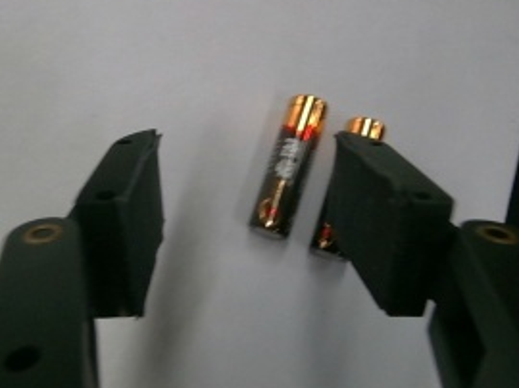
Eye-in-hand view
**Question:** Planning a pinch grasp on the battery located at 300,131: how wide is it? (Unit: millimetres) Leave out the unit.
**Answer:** 12

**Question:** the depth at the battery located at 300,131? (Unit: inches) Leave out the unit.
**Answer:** 5.5

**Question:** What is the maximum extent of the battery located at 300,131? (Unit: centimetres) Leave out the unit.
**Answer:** 5.0

